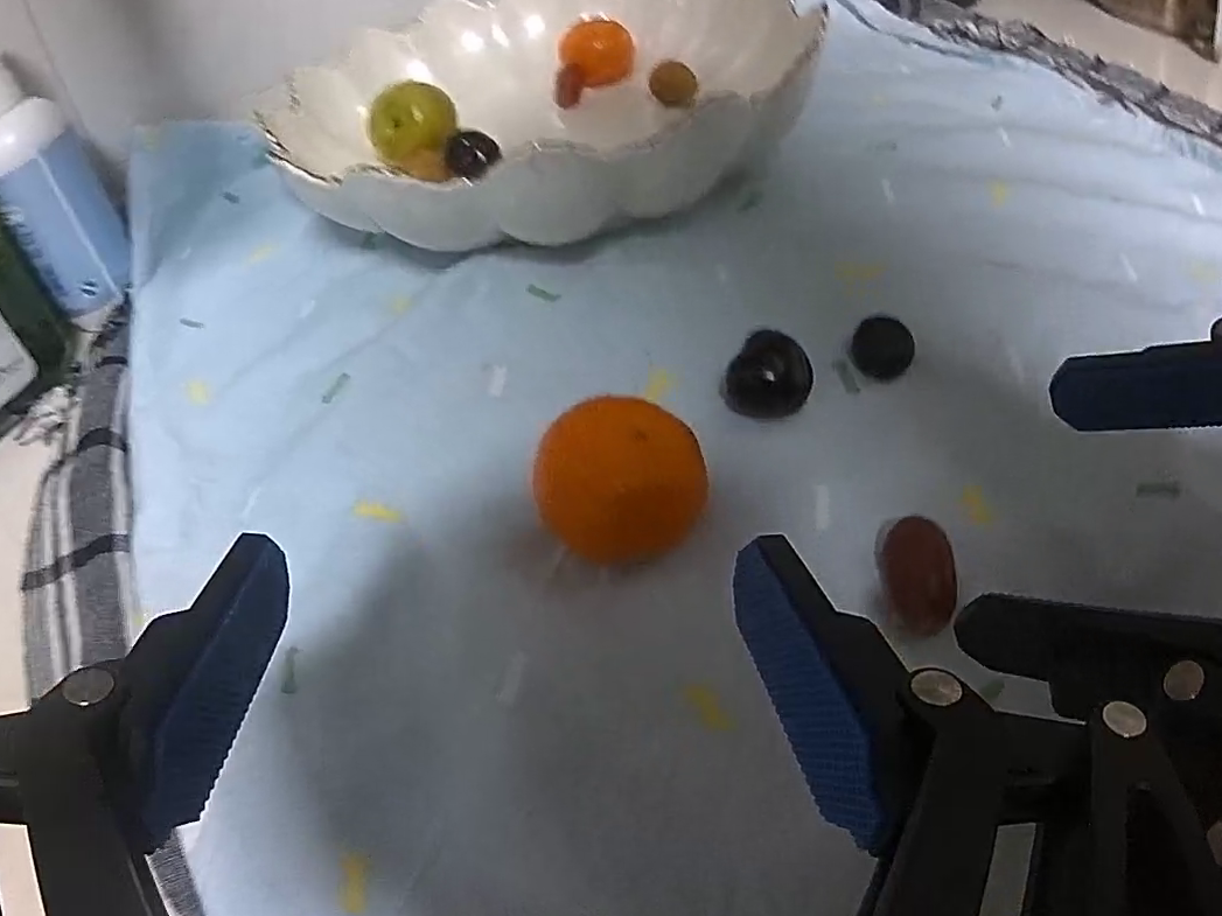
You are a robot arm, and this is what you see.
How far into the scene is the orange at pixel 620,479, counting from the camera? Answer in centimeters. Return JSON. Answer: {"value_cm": 17.0}
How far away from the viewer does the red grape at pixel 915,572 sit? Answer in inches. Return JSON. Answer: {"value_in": 5.9}
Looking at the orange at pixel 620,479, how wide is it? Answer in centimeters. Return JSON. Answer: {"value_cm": 4.5}
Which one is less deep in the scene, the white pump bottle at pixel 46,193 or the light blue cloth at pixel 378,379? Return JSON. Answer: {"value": "light blue cloth"}
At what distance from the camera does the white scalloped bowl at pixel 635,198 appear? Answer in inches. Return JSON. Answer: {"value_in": 10.2}
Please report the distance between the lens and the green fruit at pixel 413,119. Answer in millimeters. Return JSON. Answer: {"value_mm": 352}
